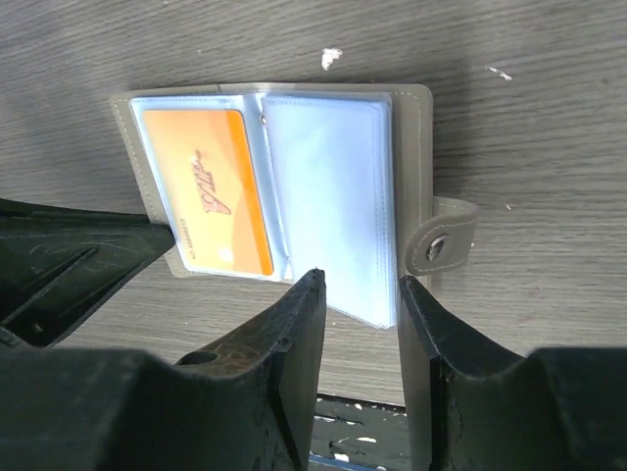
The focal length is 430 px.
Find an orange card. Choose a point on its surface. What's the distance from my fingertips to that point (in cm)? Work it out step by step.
Where the fingertips would meet: at (360, 285), depth: about 14.9 cm
Orange card: at (197, 137), depth: about 19.3 cm
Ahead = object depth - fingertip depth = 19.3 - 14.9 = 4.4 cm
Right of the fingertips: about -7.5 cm
Down from the fingertips: about -6.2 cm
Distance = sqrt(ahead^2 + right^2 + down^2) = sqrt(4.4^2 + (-7.5)^2 + (-6.2)^2) = 10.7 cm
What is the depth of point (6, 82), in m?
0.239
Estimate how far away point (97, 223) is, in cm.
20.4
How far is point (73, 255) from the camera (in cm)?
20.0
